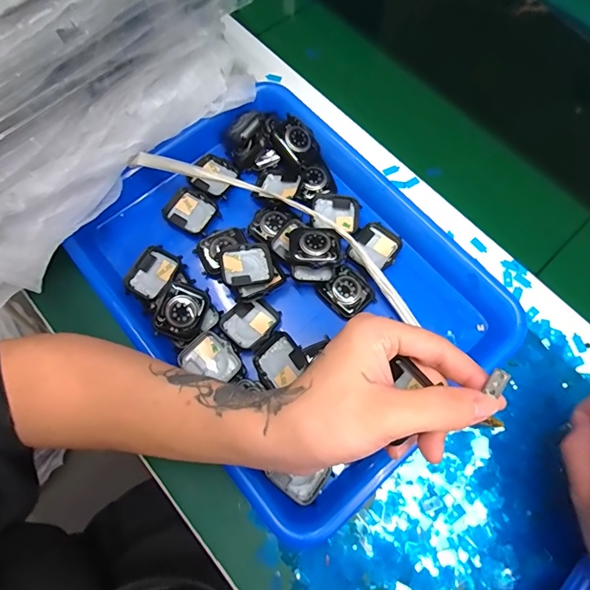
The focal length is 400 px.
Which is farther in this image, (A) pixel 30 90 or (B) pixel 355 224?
(B) pixel 355 224

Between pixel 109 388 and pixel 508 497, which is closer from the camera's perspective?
pixel 109 388

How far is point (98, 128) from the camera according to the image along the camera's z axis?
0.30 metres

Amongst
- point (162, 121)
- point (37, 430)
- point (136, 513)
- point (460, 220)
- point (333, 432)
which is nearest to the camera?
point (333, 432)

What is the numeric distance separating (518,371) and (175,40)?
1.217 feet

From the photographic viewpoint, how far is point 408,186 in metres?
0.38

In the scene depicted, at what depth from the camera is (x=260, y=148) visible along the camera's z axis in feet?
1.18

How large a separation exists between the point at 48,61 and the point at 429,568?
1.349 feet

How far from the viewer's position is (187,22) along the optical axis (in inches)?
11.37

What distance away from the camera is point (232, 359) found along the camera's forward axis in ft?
1.04

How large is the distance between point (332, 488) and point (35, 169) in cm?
31.8

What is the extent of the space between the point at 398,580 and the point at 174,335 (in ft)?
0.79

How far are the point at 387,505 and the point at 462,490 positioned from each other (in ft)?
0.18

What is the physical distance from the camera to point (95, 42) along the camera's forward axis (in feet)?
0.81

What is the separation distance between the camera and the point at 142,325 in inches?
13.03

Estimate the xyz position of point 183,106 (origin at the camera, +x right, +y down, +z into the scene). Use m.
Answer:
(-0.095, -0.162, 0.341)

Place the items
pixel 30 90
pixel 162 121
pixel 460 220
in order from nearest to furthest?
pixel 30 90 → pixel 162 121 → pixel 460 220

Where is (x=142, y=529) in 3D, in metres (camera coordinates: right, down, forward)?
(-0.160, 0.246, 0.428)

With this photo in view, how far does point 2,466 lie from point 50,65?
0.26 meters

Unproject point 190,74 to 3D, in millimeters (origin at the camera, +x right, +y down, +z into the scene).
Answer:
(-86, -183, 329)

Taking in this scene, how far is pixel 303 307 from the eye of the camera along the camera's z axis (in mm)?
350

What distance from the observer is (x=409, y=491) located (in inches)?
11.85

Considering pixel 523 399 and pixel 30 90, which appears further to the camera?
pixel 523 399
